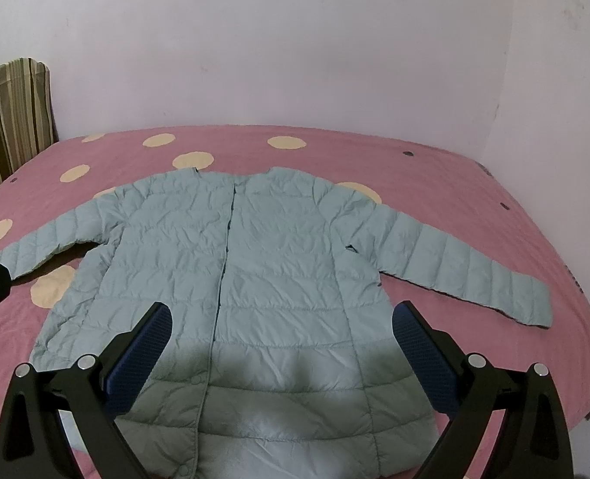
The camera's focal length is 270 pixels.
Question: Figure out whether point (x=480, y=82) or point (x=255, y=214) is nearer the camera. Reply in plain English.
Answer: Point (x=255, y=214) is nearer.

Question: How much distance separates the camera from point (x=330, y=447)? Reply in plain English.
Answer: Depth: 194 mm.

Question: Give me the depth of point (x=374, y=144). Reply in plain English.
Answer: Close to 830 mm.

Question: Which one is deeper in the image, point (x=104, y=386) or point (x=299, y=430)? Reply in plain English.
Answer: That would be point (x=299, y=430).

Question: For this image, determine the depth of point (x=100, y=87). Reply in plain English.
Answer: Close to 715 mm.

